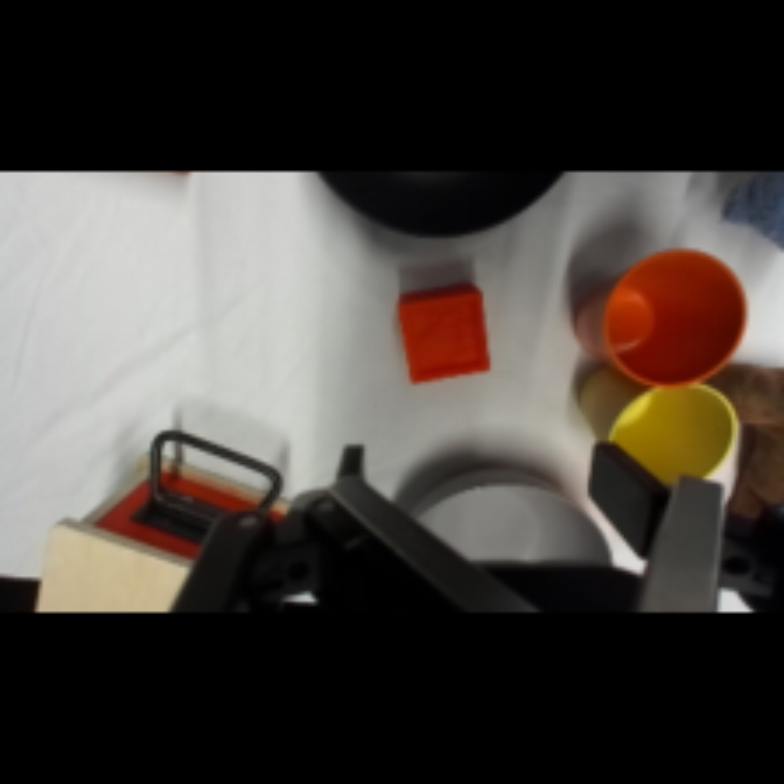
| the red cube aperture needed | 54 mm |
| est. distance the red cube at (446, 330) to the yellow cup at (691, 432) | 193 mm |
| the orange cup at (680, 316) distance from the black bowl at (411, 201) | 204 mm |
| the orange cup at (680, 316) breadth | 91 mm |
